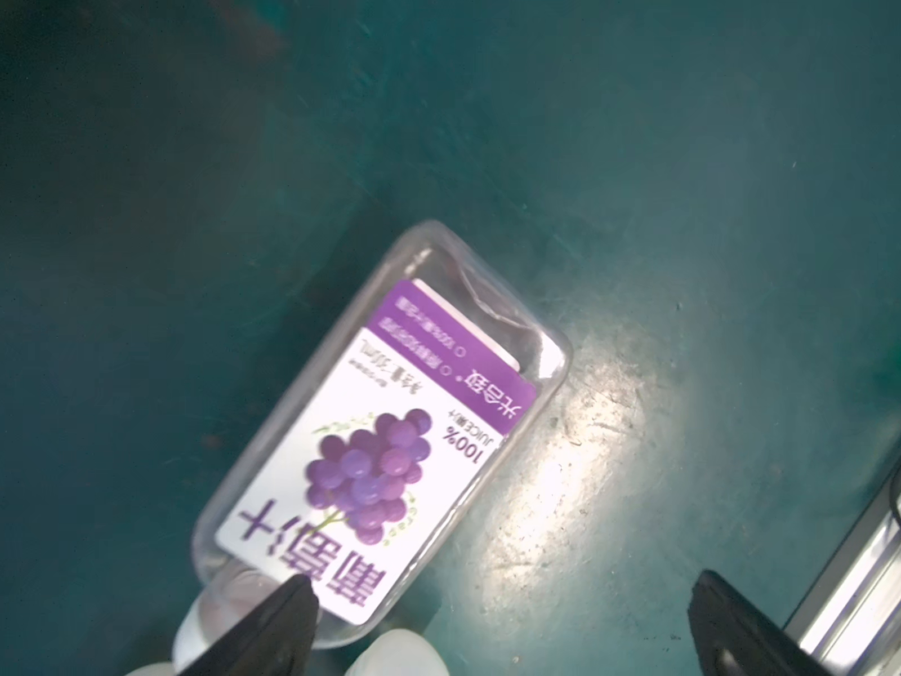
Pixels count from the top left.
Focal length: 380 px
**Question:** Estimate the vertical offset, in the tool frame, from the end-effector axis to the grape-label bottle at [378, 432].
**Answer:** Up 0.8 inches.

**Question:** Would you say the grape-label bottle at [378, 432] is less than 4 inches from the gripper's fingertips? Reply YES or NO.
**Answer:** YES.

